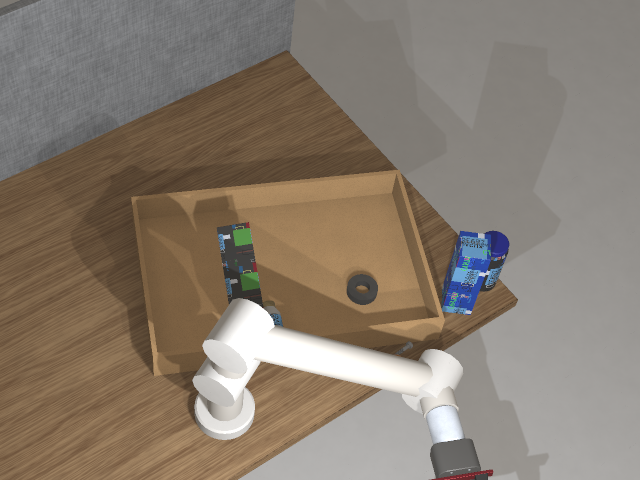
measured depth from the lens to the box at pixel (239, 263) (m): 2.39
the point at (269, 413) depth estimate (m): 2.34
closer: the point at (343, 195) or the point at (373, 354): point at (373, 354)
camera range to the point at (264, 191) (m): 2.59
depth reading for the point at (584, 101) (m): 3.77
